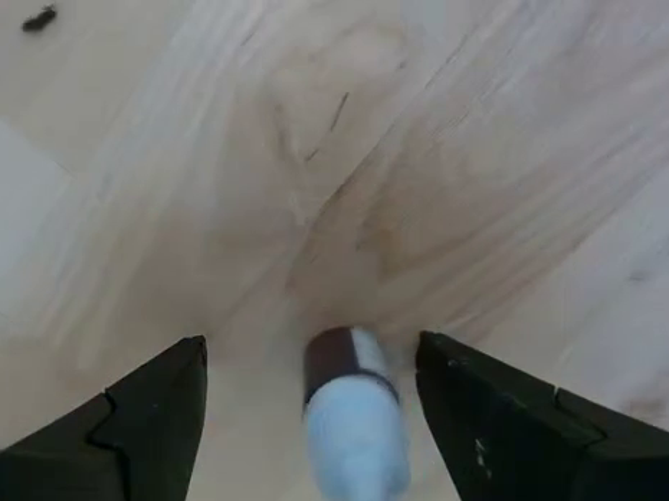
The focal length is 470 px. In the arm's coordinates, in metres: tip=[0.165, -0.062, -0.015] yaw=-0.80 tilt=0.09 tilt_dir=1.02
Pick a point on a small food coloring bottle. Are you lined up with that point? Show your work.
Small food coloring bottle: at (353, 418)
Going straight down, the gripper lands at: (308, 345)
Offset right in the picture ≈ 0.006 m
Offset up in the picture ≈ 0.000 m
Picture right, in the arm's axes = (cos(yaw), sin(yaw)) = (cos(-0.80), sin(-0.80)) = (0.697, -0.717)
Picture up, in the arm's axes = (-sin(yaw), cos(yaw)) = (0.717, 0.697)
Move = offset right × picture right + offset up × picture up = 0.006 × (0.697, -0.717) + 0.000 × (0.717, 0.697) = (0.004, -0.004) m
Goal = tip + move = (0.165, -0.062) + (0.004, -0.004) = (0.169, -0.066) m
Length of the move = √(0.004² + (-0.004)²) = 0.006 m
Lined up (within 0.02 m)? 0.006 < 0.02, so yes
